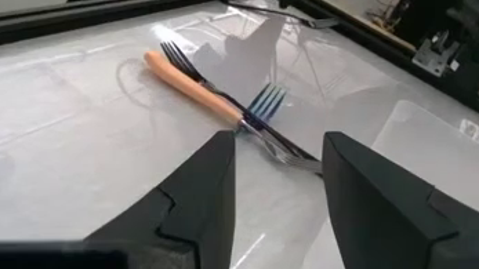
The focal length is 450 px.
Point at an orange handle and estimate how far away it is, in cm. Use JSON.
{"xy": [164, 69], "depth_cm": 41.2}
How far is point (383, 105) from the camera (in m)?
0.570
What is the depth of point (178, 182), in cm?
7.6
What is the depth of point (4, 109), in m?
0.314
